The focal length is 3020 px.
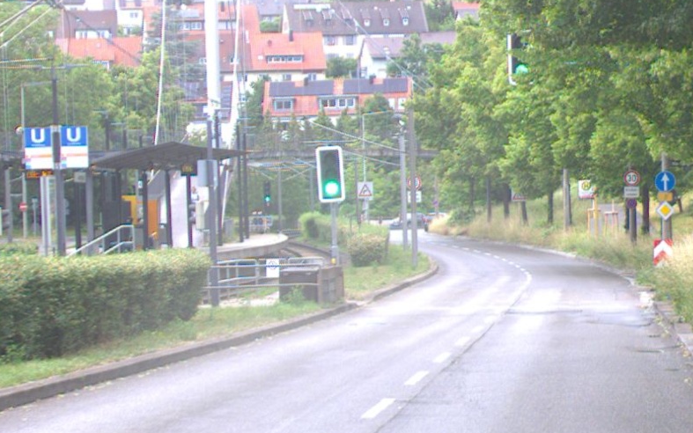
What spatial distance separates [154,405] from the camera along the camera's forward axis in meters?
28.8

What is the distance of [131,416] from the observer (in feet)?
89.5

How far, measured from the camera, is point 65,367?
108ft

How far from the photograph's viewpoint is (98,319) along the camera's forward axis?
38.6 m

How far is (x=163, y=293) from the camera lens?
46011 mm

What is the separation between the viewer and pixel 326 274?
6303 cm
